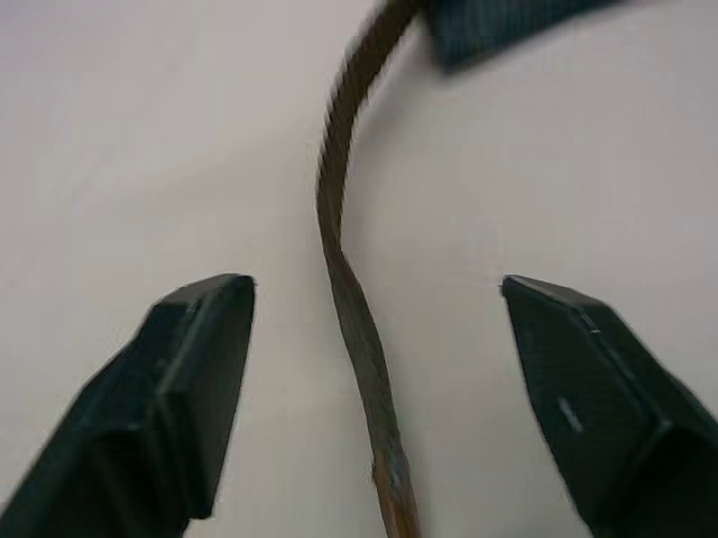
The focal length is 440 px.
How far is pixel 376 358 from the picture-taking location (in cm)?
11.7

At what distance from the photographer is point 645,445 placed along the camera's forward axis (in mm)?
57

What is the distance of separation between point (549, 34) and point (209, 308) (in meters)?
0.172

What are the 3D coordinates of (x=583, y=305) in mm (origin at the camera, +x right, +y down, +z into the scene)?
(37, 6, 72)

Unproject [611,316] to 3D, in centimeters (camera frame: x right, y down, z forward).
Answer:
(4.0, 0.8, 7.0)

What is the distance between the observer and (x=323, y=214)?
13.3 cm

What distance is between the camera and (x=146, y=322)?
0.067 metres

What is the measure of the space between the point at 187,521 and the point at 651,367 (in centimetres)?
7.3

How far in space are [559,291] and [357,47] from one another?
0.096m

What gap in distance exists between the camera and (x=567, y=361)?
0.072 meters

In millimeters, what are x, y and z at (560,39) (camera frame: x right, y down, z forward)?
(79, -89, 171)

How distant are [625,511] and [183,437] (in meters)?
0.064

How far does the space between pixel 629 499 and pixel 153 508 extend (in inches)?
2.64

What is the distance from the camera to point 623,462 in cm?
6.0

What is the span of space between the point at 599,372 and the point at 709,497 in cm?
1.8

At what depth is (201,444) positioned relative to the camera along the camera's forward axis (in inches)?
2.47

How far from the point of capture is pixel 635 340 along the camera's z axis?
0.065 metres

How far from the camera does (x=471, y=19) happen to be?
175mm
